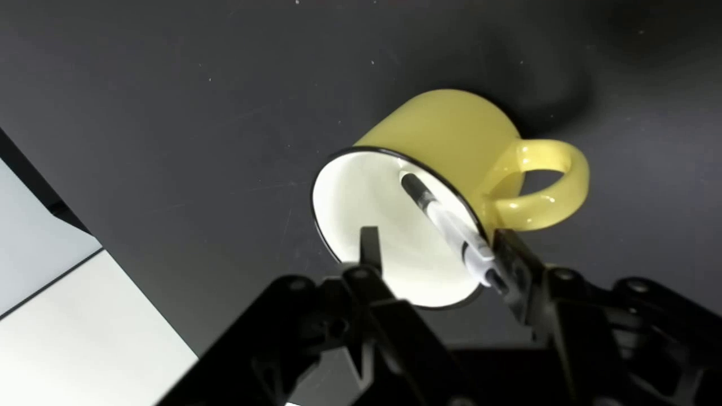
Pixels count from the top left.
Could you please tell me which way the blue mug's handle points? The mug is yellow; its handle points right.
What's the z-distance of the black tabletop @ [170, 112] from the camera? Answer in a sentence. The camera sees the black tabletop @ [170, 112] at a depth of 39.6 cm.
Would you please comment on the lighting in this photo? The lighting is uneven, with bright highlights on the white areas and a dark surface around them.
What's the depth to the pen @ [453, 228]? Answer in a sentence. The photo places the pen @ [453, 228] at a depth of 17.7 cm.
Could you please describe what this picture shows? A black robotic gripper is holding a white and dark pen-like object at the opening of a yellow mug with a white interior, which is lying on a dark surface.
